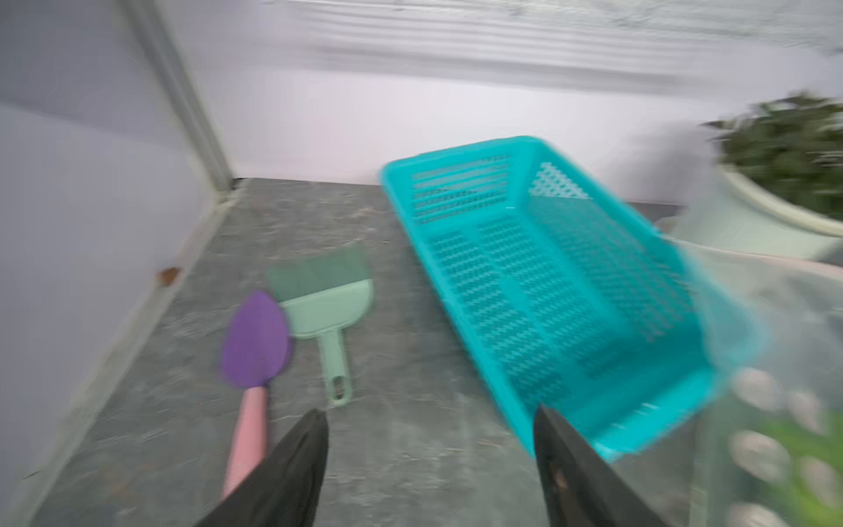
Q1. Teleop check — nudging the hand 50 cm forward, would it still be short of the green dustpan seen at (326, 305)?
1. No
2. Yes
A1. 1

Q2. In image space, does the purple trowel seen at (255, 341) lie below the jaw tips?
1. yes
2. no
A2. 2

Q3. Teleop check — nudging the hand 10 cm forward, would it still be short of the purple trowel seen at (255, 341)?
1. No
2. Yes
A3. 2

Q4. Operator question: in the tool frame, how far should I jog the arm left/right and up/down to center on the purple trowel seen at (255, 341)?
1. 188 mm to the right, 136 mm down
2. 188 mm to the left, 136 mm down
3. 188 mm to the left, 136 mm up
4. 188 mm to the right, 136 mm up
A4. 2

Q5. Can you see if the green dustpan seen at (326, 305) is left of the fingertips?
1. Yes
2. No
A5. 1

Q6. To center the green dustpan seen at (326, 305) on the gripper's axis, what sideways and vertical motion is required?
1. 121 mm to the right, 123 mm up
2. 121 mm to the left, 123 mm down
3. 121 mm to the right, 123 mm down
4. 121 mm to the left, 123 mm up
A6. 2

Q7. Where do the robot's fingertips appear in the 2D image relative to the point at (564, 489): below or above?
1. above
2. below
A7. 1

